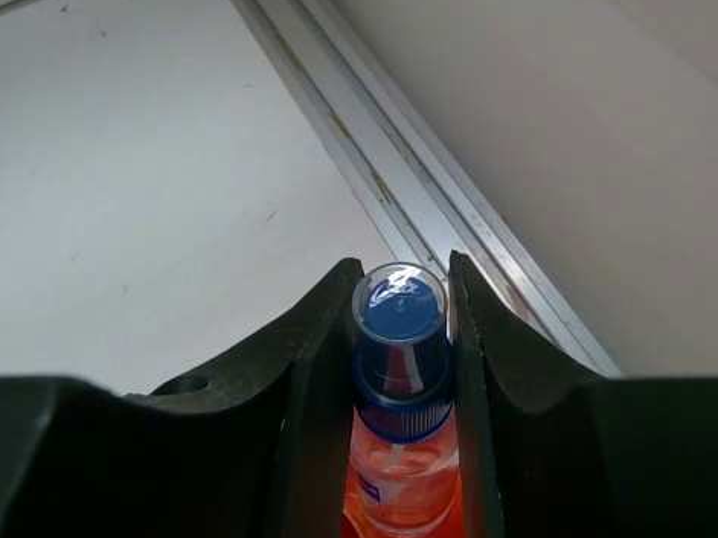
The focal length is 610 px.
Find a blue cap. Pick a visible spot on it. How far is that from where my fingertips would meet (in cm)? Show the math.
Where the fingertips would meet: pixel (407, 269), depth ≈ 14.9 cm
Blue cap: pixel (403, 351), depth ≈ 10.8 cm
Ahead = object depth − fingertip depth = 10.8 − 14.9 = -4.1 cm
Right of the fingertips ≈ 0.1 cm
Down from the fingertips ≈ 0.9 cm
Total distance = √(ahead² + right² + down²) = √((-4.1)² + 0.1² + 0.9²) = 4.2 cm
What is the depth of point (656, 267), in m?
0.30
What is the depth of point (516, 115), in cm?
35.0
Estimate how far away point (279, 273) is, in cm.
34.6
